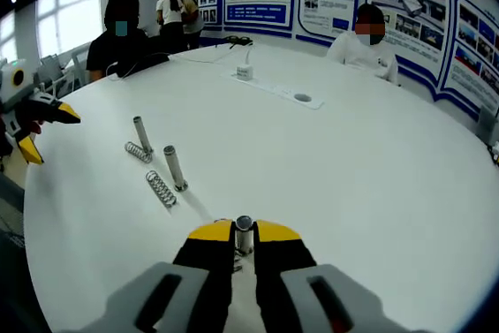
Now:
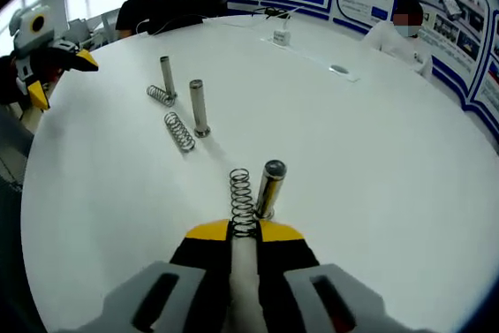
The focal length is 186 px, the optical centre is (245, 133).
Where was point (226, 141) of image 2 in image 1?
[203, 193]
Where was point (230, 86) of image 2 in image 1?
[199, 135]
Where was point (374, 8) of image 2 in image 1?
[334, 19]
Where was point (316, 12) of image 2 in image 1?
[279, 32]
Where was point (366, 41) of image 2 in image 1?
[330, 56]
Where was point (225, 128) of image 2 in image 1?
[200, 180]
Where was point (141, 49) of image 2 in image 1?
[113, 94]
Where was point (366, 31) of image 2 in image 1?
[329, 43]
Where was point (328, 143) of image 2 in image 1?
[293, 180]
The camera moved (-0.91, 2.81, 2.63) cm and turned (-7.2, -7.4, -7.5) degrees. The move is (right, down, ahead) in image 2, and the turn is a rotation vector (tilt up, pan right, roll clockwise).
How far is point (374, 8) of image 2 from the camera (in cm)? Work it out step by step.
Same point in image 1: (334, 19)
Lens distortion: too large to triangulate
Depth by eye ≈ 123.5 cm
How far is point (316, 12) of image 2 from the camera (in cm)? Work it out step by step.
Same point in image 1: (279, 32)
Lens distortion: too large to triangulate
Depth by eye ≈ 182.7 cm
